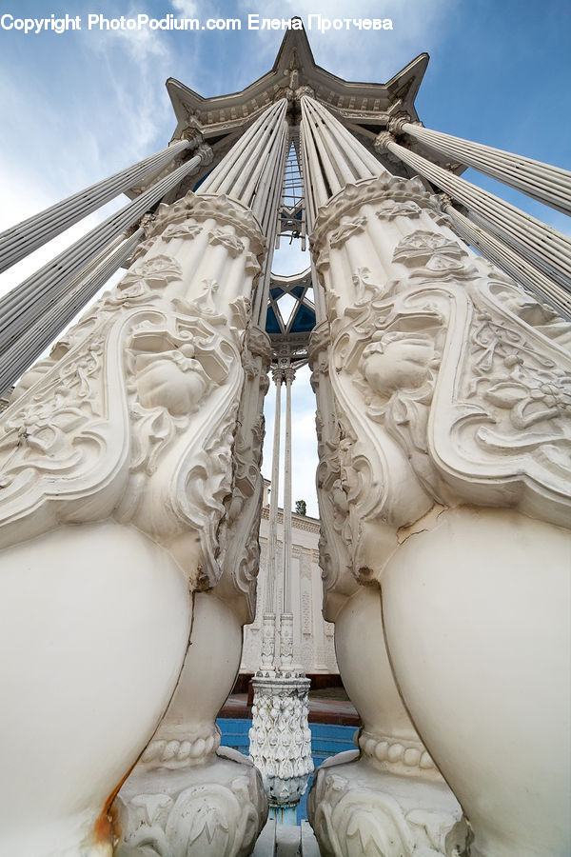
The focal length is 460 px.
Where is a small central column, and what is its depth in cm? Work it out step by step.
Position in the image: (280, 682)
Edge pixels: (280, 358), (284, 823)
Size in the image = sqrt((284 - 280)^2 + (823 - 358)^2) = 465 px
Actual size ≈ 417.0 cm
Depth = focal length * actual size / size in the image = 460 * 417.0 / 465 = 412.5 cm
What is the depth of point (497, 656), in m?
1.358
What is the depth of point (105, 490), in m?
1.484
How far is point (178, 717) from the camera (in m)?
1.729
